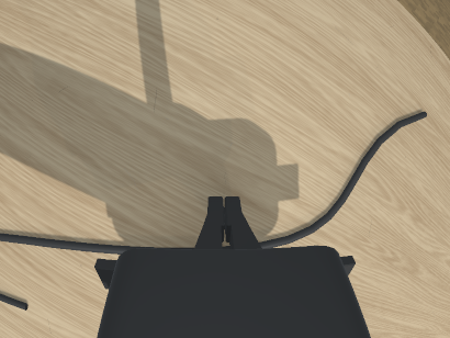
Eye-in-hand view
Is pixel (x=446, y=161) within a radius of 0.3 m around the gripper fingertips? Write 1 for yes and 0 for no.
1
